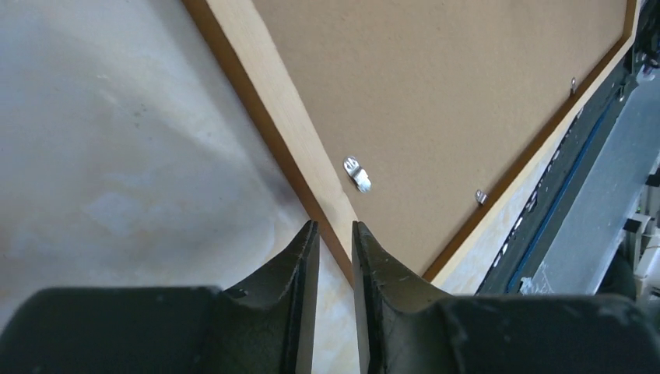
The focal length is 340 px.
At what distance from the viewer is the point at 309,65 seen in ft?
0.475

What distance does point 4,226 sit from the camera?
0.329ft

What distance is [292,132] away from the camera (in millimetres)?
135

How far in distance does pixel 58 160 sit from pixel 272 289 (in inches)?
3.28

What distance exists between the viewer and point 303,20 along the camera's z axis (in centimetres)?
13.7

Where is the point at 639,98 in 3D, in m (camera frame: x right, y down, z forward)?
(0.472, -0.137, 0.516)

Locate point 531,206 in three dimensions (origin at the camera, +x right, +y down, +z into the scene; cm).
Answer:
(21.7, 2.1, 37.1)

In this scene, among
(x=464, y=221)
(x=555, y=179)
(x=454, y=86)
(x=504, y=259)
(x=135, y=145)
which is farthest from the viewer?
(x=555, y=179)

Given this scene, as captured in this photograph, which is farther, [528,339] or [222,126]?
[222,126]

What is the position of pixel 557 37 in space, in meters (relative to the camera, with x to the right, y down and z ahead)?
(0.188, -0.126, 0.281)

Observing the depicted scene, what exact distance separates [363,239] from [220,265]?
7.0cm

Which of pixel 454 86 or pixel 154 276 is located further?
pixel 454 86

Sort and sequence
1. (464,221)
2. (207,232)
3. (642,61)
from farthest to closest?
1. (642,61)
2. (464,221)
3. (207,232)

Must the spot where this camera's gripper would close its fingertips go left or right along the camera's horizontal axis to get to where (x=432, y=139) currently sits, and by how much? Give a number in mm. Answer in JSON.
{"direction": "right", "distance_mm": 61}

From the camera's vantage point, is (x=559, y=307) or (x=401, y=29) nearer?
(x=559, y=307)

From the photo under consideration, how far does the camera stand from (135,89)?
0.112m

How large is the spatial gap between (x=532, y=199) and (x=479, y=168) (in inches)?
6.30

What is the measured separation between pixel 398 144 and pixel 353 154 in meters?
0.033

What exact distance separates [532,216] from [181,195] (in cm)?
38.3

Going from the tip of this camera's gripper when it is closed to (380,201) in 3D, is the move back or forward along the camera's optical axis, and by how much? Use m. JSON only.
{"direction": "forward", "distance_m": 0.046}

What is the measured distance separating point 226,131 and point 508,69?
0.214 meters

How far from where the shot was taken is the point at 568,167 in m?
0.414

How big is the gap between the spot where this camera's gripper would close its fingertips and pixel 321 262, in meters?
0.047

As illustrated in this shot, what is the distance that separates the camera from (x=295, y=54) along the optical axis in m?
0.139

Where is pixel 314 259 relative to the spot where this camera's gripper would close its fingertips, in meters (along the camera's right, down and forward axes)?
(-0.008, 0.009, -0.017)

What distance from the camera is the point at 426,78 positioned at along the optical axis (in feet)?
0.631

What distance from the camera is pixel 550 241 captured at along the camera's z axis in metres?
0.434
